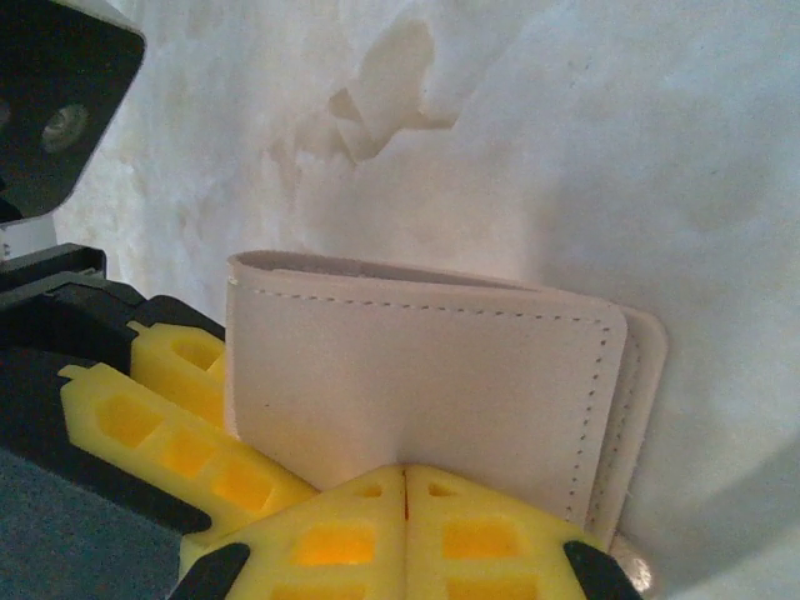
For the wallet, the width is 0.037 m.
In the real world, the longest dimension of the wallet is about 0.077 m.
